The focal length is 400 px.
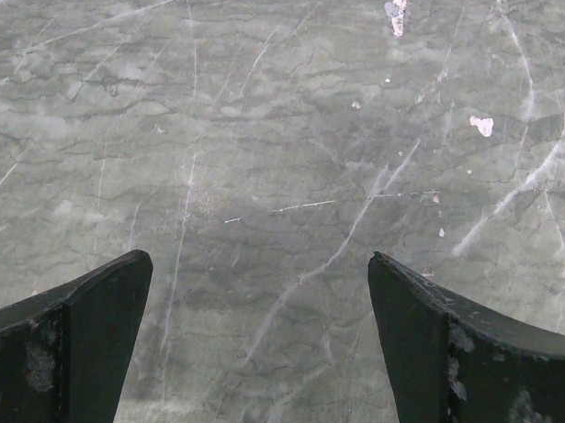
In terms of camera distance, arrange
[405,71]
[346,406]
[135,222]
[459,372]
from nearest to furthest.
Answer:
[459,372]
[346,406]
[135,222]
[405,71]

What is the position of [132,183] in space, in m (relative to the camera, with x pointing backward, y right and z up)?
(-0.184, -0.070, 0.013)

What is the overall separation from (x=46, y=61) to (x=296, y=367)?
0.647ft

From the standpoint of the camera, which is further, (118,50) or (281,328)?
(118,50)

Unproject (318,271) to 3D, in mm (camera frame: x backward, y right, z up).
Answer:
(-174, 16, -26)

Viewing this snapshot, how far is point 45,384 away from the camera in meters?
0.081

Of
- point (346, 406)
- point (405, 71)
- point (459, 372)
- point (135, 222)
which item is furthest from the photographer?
point (405, 71)

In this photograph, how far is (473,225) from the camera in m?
0.182

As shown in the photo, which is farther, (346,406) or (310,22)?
(310,22)

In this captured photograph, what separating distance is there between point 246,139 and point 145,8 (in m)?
0.099

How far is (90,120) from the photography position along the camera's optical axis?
0.194 meters

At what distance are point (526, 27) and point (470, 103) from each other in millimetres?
61

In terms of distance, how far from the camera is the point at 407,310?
4.17 inches

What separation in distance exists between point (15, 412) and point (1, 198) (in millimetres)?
143

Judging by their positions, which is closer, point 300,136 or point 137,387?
point 137,387

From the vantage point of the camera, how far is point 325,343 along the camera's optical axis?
165mm

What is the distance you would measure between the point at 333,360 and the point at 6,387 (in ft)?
0.395

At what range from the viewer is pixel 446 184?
0.188 m

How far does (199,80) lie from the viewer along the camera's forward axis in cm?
20.2

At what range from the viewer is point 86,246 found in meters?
0.175

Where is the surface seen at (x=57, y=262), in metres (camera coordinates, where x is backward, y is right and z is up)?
(-0.172, -0.100, -0.023)

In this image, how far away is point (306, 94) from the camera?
201mm

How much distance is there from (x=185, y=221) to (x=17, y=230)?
76 mm
